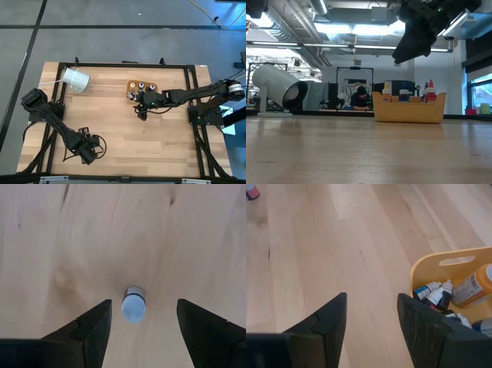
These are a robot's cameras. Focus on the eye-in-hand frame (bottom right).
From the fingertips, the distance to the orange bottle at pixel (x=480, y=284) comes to 153 millimeters.
